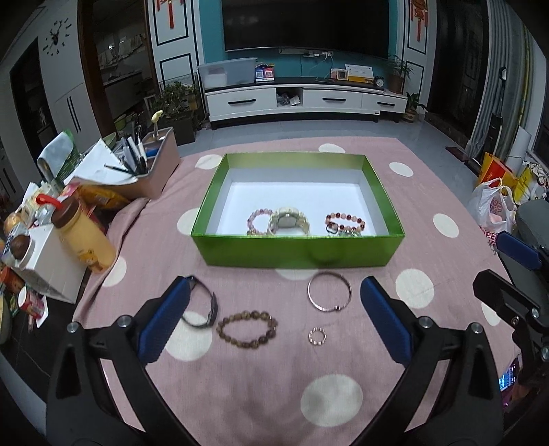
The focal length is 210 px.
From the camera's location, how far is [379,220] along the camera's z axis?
1.041 feet

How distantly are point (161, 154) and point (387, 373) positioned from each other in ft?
1.89

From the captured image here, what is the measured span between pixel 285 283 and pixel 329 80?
2063 millimetres

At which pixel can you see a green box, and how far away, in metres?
(295, 252), 0.262 metres

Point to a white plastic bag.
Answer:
(494, 209)

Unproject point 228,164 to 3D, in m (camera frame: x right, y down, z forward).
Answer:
(-0.092, -0.105, 0.403)

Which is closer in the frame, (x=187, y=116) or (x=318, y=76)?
(x=187, y=116)

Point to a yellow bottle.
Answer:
[85,240]

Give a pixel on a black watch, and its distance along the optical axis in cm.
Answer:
[205, 309], 25.3 cm

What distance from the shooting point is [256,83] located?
1.54m

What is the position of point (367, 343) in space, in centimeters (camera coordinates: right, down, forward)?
(11.6, 15.8, 21.0)

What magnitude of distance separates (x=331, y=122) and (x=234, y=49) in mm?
1158

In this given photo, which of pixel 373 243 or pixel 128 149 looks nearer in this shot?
pixel 373 243

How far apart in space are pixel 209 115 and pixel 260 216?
166.2 centimetres

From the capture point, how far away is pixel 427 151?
1.50 meters

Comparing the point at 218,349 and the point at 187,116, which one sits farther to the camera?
the point at 187,116

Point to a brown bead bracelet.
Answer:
(246, 329)

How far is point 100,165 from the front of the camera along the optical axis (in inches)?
14.09

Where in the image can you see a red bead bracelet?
[345, 221]

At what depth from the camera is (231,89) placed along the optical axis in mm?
1501

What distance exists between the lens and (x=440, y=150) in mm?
1555

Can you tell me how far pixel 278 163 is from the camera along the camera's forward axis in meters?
0.40

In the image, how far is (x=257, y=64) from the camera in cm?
157.3
